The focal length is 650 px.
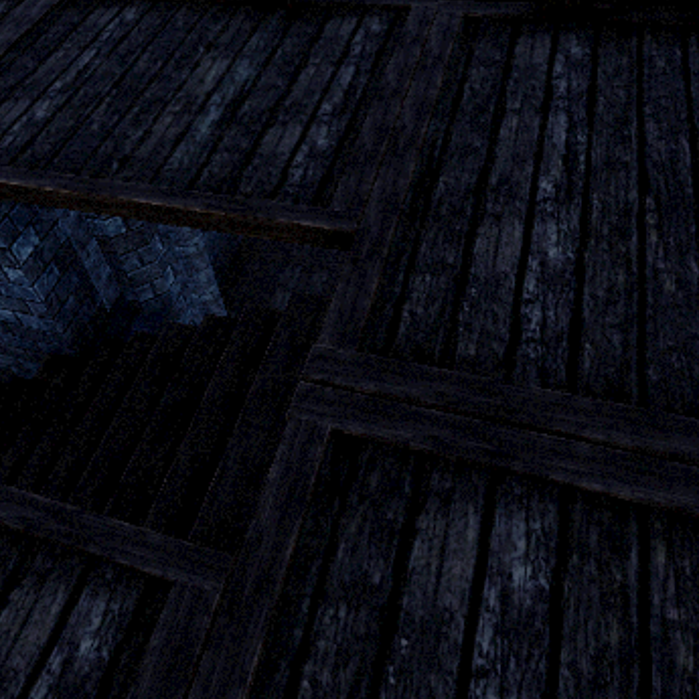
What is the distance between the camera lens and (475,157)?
3226mm

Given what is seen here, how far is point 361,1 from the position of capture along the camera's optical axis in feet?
13.7

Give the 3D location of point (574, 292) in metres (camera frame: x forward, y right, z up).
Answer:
(2.71, 0.89, 0.25)

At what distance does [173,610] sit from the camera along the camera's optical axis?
6.65 ft

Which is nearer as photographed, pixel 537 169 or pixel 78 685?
pixel 78 685

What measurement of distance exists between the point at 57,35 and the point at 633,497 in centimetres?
453

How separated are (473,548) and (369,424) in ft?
1.71

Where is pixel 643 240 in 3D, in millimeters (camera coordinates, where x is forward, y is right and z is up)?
(2863, 1234, 483)

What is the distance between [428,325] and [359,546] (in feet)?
3.02

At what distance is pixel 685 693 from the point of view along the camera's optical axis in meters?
1.91

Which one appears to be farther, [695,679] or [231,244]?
[231,244]

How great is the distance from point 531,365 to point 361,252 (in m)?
0.86

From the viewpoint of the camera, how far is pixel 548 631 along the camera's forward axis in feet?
6.58

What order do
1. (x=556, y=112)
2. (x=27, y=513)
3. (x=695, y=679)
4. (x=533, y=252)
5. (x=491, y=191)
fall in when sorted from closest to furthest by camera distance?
1. (x=695, y=679)
2. (x=27, y=513)
3. (x=533, y=252)
4. (x=491, y=191)
5. (x=556, y=112)

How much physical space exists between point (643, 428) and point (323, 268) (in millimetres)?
14208

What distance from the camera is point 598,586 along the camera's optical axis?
207 centimetres

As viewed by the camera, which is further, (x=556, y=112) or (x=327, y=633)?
(x=556, y=112)

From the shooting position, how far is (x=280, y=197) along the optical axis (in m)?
3.14

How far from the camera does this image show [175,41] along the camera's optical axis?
4.10 metres

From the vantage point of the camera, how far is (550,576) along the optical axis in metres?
2.09

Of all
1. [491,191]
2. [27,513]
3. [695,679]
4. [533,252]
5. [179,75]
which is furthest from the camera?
[179,75]

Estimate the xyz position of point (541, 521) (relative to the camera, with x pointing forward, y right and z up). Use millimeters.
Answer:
(2184, 594, -529)

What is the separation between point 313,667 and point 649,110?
3023mm
